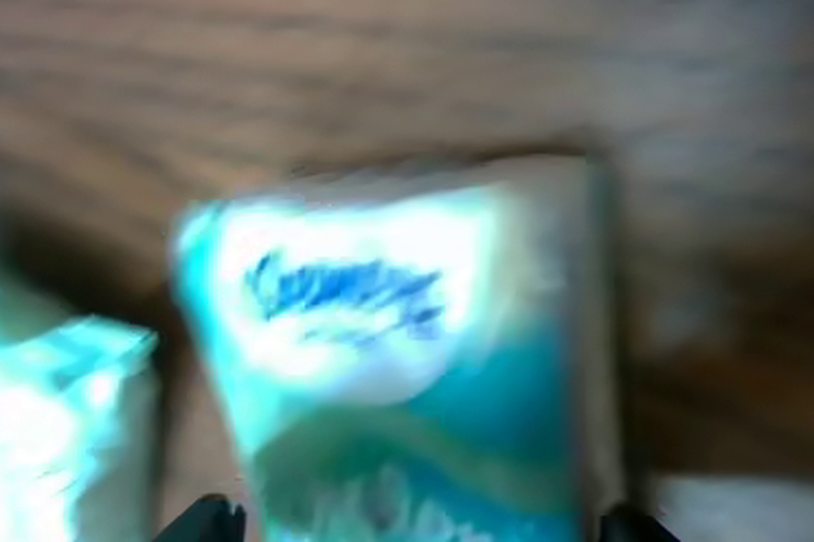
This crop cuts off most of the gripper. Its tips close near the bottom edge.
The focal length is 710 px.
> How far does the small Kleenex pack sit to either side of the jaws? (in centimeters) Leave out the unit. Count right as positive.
-0.5
